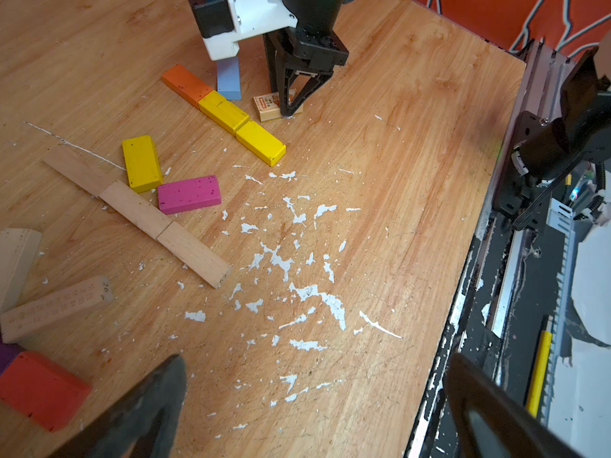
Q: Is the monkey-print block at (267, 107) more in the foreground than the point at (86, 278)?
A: No.
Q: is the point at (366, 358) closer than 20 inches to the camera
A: Yes.
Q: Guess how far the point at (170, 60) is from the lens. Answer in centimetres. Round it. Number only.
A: 36
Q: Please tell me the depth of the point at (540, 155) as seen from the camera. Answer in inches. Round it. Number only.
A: 13
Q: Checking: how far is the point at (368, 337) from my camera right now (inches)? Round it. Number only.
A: 11
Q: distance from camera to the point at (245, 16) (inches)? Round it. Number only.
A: 9
